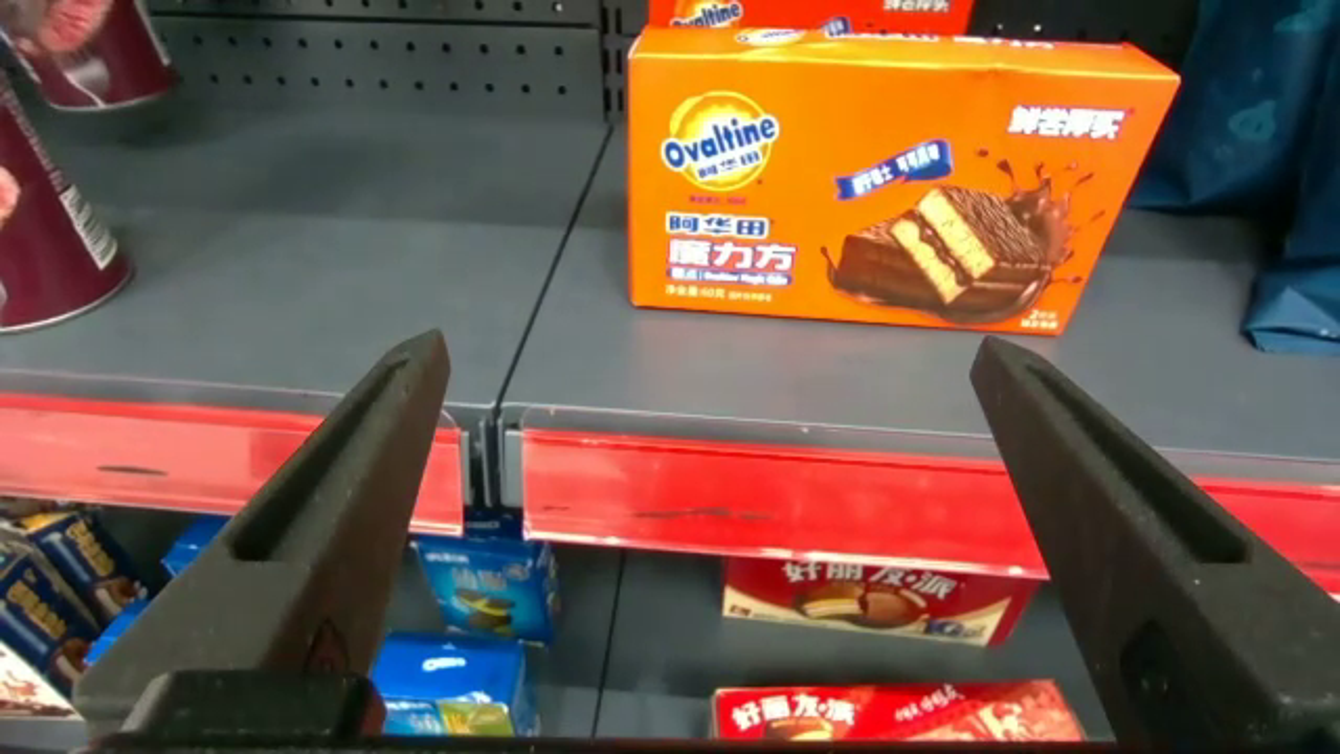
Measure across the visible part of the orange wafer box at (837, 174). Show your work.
True size ~ 17.3 cm
Endpoints: (632, 162), (1125, 193)
Apparent size = sqrt((1125 - 632)**2 + (193 - 162)**2) = 494 px
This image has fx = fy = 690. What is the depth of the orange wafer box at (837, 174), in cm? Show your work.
Distance = focal length * true size / apparent size = 690 * 17.3 / 494 = 24.2 cm
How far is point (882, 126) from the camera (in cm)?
23.3
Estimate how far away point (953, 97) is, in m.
0.225
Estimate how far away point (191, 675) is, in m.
0.060
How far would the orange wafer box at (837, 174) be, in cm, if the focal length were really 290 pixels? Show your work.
Distance = focal length * true size / apparent size = 290 * 17.3 / 494 = 10.2 cm
